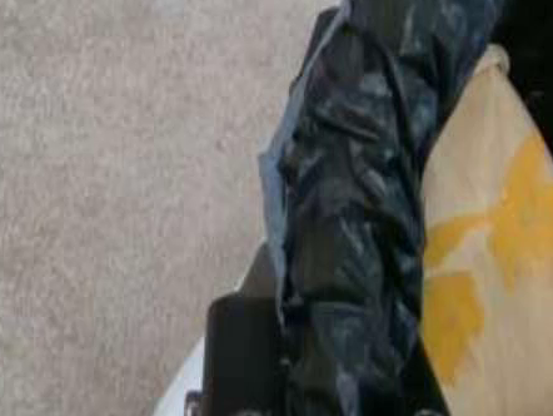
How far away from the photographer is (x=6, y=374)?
1.314 feet

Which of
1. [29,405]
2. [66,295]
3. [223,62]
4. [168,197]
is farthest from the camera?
[223,62]

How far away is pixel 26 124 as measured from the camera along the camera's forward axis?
480 mm

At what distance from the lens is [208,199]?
546 mm

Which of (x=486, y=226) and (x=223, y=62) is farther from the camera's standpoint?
(x=223, y=62)

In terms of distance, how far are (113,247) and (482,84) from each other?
375 millimetres

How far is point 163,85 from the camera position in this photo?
0.569m

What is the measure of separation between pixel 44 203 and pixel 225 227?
158 mm

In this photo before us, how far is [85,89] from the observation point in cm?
52.3

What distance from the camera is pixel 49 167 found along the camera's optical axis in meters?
0.477

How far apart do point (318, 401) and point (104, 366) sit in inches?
14.89

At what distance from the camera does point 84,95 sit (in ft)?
1.704

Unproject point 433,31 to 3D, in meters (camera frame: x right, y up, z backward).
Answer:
(0.027, 0.023, -0.110)

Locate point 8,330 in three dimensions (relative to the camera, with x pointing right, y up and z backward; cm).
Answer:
(-18.9, -6.4, -41.2)

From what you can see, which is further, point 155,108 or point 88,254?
point 155,108

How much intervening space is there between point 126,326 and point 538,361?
1.194 feet

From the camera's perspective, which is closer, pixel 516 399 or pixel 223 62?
pixel 516 399

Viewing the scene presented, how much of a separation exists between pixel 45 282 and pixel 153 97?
17.5 cm

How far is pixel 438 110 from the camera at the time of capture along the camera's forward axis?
0.110m

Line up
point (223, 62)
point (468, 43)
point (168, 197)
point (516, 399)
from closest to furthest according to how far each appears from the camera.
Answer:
point (468, 43), point (516, 399), point (168, 197), point (223, 62)

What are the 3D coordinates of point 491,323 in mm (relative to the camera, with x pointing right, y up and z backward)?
(49, -20, -141)

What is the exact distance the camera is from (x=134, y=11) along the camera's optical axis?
58.4cm

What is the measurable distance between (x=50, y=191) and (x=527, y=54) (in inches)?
14.83
